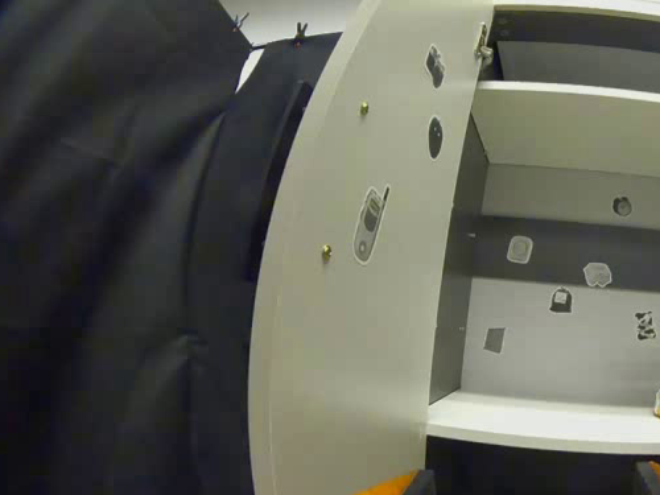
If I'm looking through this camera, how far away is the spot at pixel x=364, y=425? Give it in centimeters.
26.8 cm
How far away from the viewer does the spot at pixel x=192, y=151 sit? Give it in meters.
1.115 m
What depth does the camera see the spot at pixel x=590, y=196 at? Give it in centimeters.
60.4 cm
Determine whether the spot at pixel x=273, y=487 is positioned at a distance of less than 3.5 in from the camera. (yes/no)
no
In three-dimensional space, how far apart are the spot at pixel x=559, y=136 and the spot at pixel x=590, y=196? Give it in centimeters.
14.5 cm
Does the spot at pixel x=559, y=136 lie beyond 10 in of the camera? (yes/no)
yes
